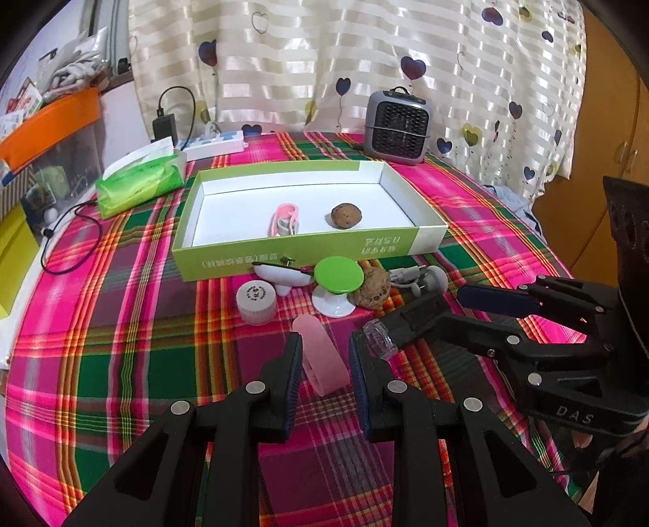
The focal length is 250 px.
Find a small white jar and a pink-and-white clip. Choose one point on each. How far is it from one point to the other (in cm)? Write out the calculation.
Small white jar: pixel (256, 302), depth ≈ 15.7 cm
Pink-and-white clip: pixel (286, 219), depth ≈ 22.6 cm
Offset in the image plane ≈ 7.0 cm
Depth offset = 22.6 − 15.7 = 6.9 cm
Distance = √(offset in the image plane² + depth offset²) = √(7.0² + 6.9²) = 9.8 cm
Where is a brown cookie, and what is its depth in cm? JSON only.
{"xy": [346, 215], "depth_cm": 23.0}
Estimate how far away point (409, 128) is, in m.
0.36
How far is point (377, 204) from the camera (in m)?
0.29
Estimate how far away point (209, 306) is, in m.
0.17
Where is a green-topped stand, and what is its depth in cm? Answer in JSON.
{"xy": [339, 288], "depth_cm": 15.7}
